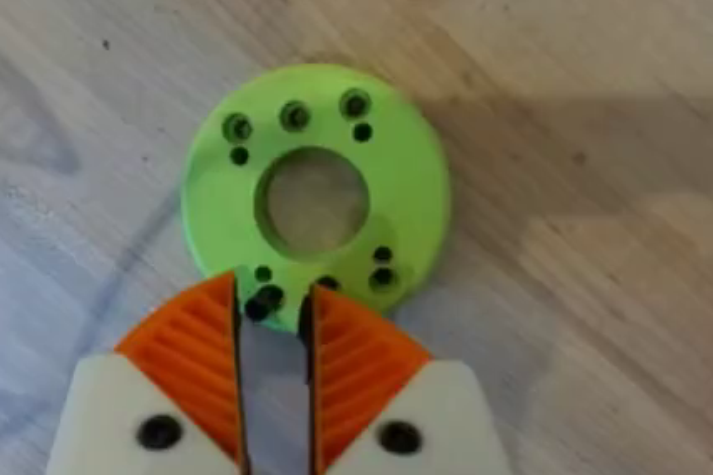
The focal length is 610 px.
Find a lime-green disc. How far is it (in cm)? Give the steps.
Position in the image: (325, 107)
Edge pixels: (184, 220), (445, 166)
Size in the image = √((445 − 184)² + (220 − 166)²) = 267 px
Physical size ≈ 8.6 cm
Distance from the camera = focal length × physical size ÷ size in the image = 610 × 8.6 ÷ 267 = 19.6 cm
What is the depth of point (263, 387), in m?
0.236
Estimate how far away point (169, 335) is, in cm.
17.6
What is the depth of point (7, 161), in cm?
23.1
